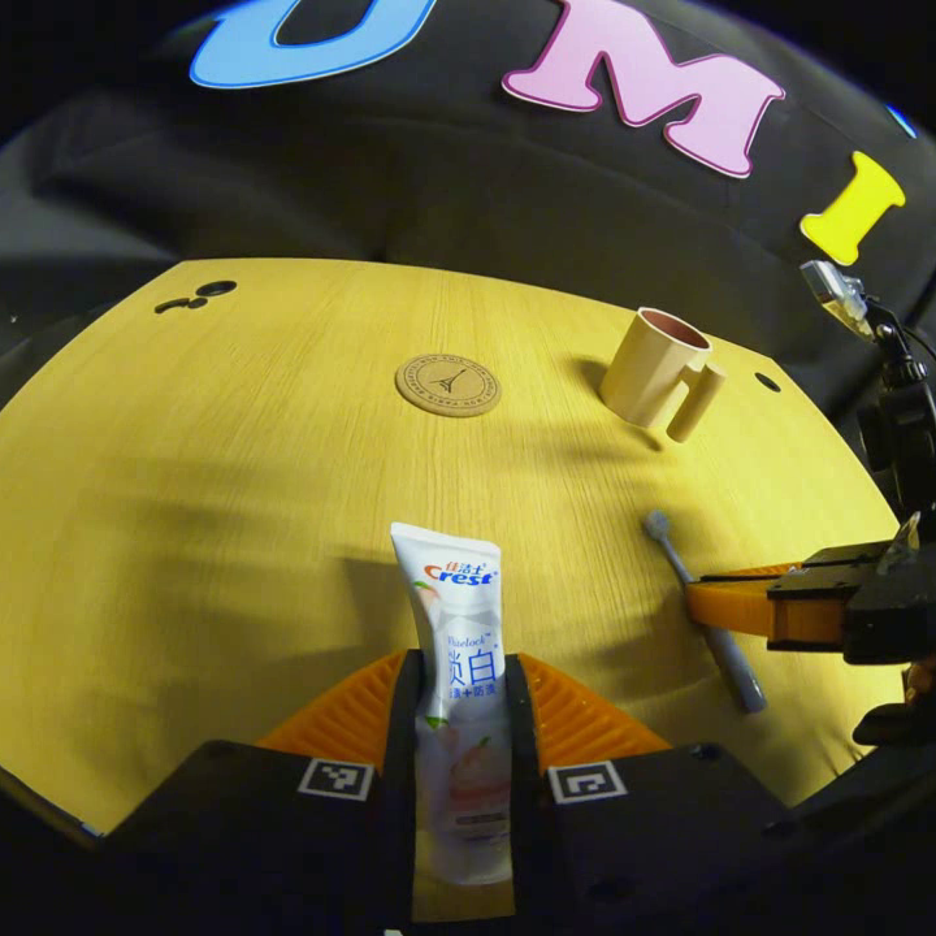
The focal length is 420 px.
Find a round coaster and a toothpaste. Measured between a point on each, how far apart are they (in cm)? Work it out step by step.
Round coaster: at (446, 385), depth ~ 33.2 cm
Toothpaste: at (460, 650), depth ~ 12.5 cm
Gap across the image ~ 15.1 cm
Depth gap = 33.2 - 12.5 = 20.7 cm
Total distance = sqrt(gap across the image**2 + depth gap**2) = sqrt(15.1**2 + 20.7**2) = 25.6 cm
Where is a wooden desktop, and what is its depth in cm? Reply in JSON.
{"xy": [156, 521], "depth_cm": 19.8}
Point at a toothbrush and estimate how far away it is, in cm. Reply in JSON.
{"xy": [729, 663], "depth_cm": 20.1}
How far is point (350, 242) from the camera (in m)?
0.461
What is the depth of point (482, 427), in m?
0.311
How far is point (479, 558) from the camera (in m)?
0.153
